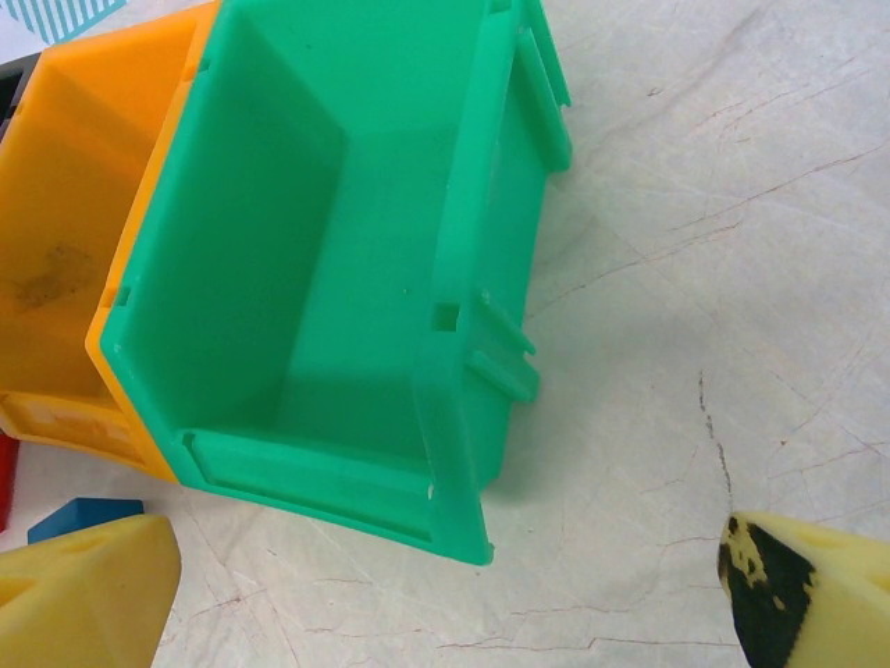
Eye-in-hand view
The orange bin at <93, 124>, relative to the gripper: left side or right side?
left
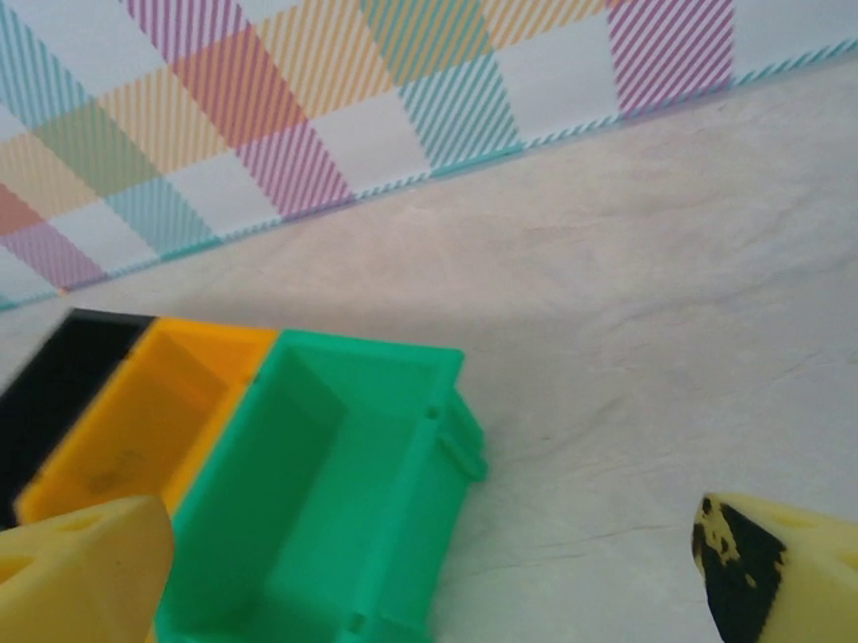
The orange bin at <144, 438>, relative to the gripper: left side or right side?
left
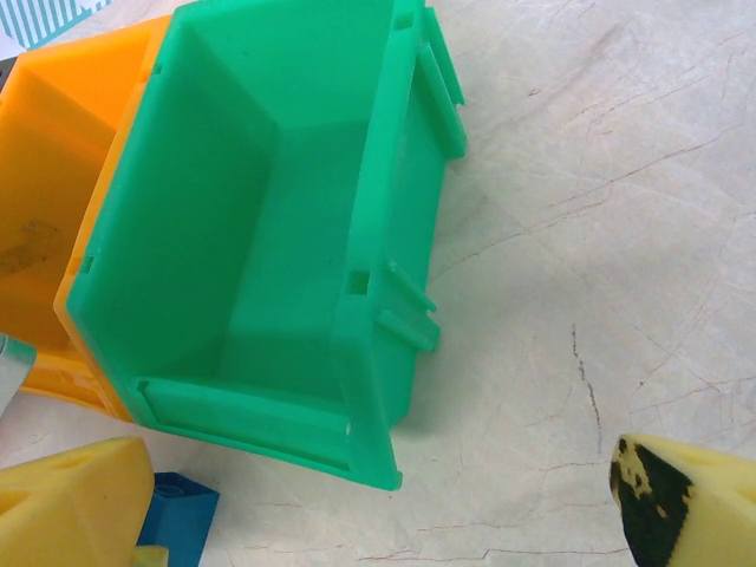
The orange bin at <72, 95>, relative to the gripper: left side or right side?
left
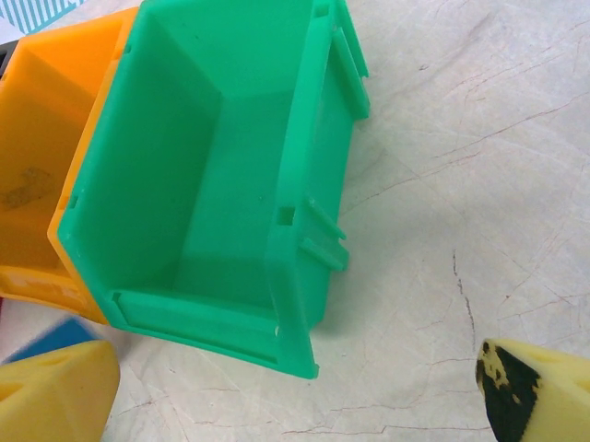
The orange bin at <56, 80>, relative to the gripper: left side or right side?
left
